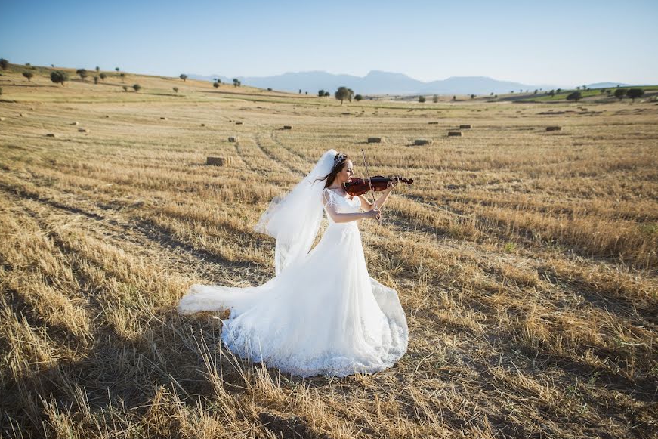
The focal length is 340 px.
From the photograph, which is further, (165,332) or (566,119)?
(566,119)

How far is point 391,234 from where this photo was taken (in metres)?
8.70

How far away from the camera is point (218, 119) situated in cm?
4474

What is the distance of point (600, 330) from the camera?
4883mm

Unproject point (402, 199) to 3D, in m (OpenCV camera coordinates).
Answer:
(2.46, -0.66, 11.48)

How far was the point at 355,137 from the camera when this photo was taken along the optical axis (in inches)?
1130

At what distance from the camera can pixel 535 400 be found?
149 inches

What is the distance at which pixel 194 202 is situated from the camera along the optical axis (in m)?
10.9

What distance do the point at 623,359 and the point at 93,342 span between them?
6911 mm

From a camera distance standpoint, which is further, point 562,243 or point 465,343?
point 562,243

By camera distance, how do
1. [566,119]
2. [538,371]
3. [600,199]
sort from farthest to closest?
[566,119], [600,199], [538,371]

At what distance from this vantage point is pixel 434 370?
426 centimetres

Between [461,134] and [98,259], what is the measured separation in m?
28.3

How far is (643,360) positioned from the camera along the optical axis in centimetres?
427

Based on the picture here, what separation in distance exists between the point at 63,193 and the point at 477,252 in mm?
13139

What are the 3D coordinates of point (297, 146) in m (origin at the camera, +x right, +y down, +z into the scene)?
(-2.17, -5.03, 23.45)

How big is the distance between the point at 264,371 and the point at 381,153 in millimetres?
17733

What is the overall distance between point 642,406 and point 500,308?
2021 mm

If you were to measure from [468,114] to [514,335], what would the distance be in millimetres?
62364

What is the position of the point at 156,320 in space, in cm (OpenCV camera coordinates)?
(-255, 149, 509)

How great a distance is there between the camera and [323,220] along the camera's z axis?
33.0 ft

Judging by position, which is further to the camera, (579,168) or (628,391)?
(579,168)

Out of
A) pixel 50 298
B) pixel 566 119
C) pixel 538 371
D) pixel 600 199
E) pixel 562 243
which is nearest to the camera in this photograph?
pixel 538 371
